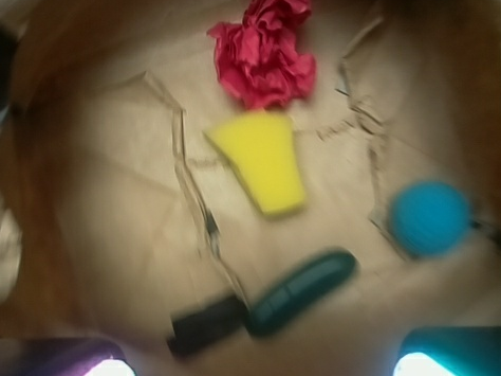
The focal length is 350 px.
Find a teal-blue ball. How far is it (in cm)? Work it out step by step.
Position in the image: (429, 218)
Endpoints: (388, 219), (471, 219)
Size in pixels = 471 - 388 = 83 px
Real size ~ 4.2 cm
Distance = focal length * real size / size in pixels = 350 * 4.2 / 83 = 17.7 cm
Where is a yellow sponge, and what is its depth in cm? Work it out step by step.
Position in the image: (261, 163)
Endpoints: (238, 114), (303, 205)
Size in pixels = sqrt((303 - 238)**2 + (205 - 114)**2) = 112 px
Real size ~ 5.9 cm
Distance = focal length * real size / size in pixels = 350 * 5.9 / 112 = 18.4 cm
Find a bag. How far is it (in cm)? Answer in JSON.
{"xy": [92, 220], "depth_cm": 21.3}
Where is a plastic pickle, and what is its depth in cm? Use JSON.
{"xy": [300, 291], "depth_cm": 20.5}
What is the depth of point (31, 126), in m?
0.20
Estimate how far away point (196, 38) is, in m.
0.20
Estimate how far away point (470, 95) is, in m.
0.19
